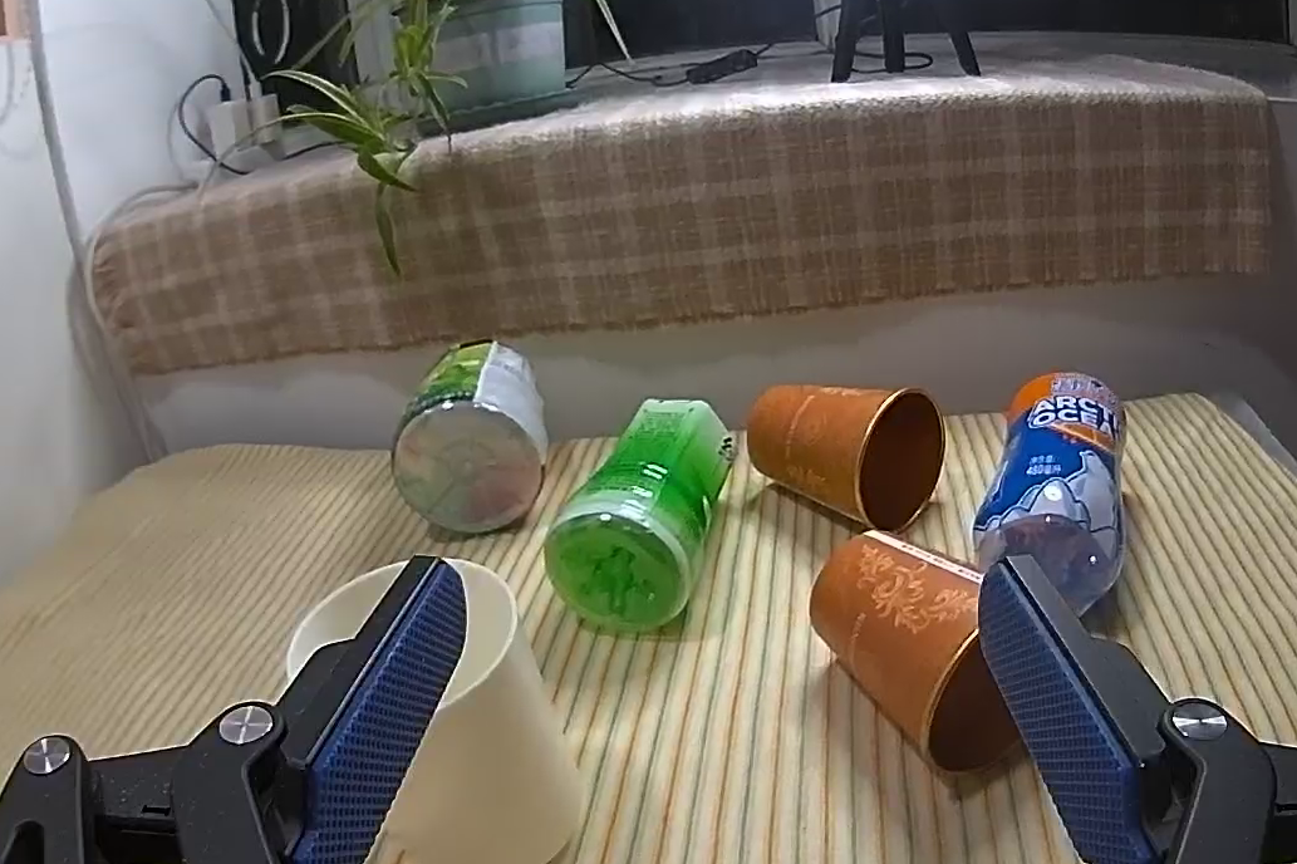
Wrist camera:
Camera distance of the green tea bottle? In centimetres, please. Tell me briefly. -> About 30.8 centimeters from the camera.
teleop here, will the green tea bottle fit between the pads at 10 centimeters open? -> yes
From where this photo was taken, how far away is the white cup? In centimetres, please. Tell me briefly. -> Depth: 19.4 centimeters.
